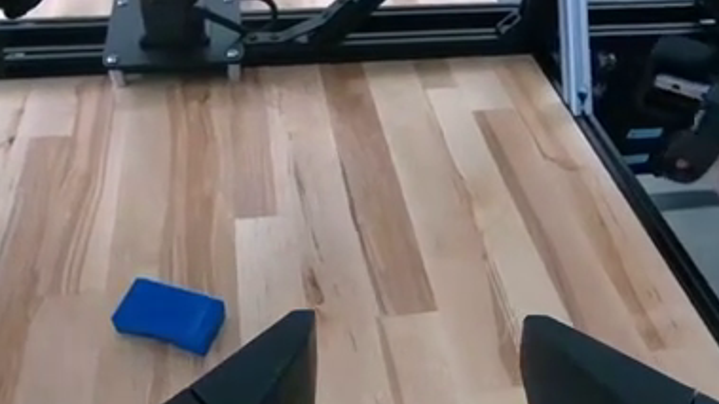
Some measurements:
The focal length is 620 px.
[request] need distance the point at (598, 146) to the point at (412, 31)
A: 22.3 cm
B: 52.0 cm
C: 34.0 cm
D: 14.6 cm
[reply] A
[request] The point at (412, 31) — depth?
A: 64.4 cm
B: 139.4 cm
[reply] A
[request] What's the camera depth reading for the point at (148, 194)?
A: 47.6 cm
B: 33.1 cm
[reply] A
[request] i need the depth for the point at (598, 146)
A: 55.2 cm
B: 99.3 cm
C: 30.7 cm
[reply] A
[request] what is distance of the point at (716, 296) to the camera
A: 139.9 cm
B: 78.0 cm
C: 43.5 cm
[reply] C
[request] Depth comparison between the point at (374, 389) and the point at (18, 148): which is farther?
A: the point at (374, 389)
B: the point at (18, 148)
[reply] B
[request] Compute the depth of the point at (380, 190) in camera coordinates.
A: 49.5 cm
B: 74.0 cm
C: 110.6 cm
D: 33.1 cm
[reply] A
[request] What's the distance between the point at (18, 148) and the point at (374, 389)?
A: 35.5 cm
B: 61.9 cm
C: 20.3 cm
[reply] A
